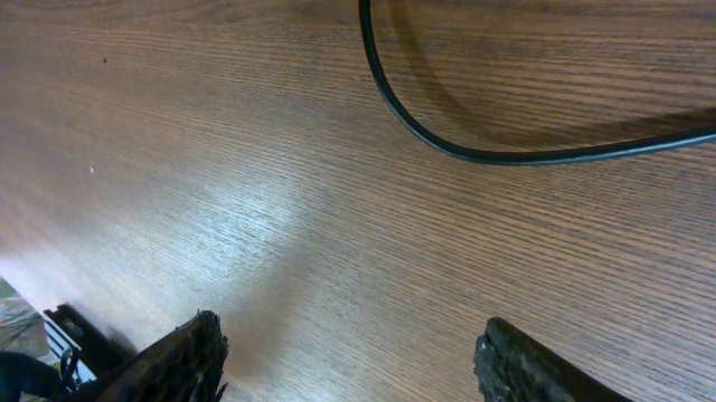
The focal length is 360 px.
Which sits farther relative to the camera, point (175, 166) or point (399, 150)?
point (175, 166)

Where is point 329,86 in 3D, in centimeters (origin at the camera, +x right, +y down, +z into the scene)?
(-1.2, -5.3, 17.0)

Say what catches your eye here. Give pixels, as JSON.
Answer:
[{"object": "cable", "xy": [449, 147]}]

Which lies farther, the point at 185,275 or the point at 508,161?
the point at 185,275

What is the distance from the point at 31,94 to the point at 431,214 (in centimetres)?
43.0

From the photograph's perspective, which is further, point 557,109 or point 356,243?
point 356,243

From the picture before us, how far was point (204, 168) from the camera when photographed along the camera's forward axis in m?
0.234

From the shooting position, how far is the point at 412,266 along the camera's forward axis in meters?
0.164

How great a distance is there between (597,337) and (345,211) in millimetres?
113

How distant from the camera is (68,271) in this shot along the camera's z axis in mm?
405

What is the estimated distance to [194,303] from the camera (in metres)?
0.272

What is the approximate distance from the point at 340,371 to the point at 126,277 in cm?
23.5

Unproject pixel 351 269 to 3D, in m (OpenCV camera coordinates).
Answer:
(-0.001, 0.035, 0.184)

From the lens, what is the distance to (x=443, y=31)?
137mm

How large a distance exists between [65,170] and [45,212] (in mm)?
96

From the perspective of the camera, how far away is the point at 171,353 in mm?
70

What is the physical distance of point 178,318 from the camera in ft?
0.952

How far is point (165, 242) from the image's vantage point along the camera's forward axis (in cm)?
27.8
